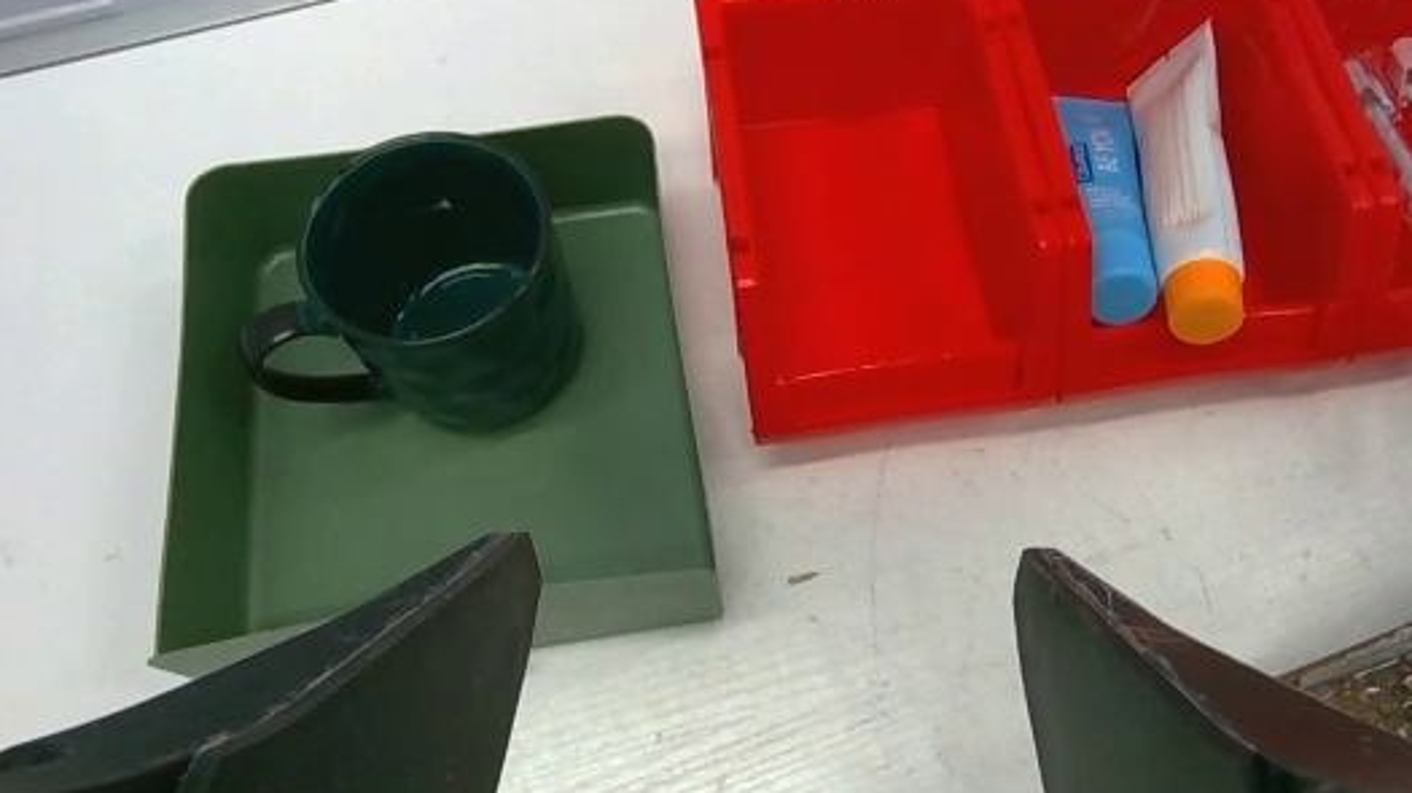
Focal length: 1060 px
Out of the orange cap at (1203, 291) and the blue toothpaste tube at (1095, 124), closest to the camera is the orange cap.
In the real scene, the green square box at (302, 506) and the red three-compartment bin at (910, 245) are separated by 0.273 m, point to point.
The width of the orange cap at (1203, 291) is 0.026 m.
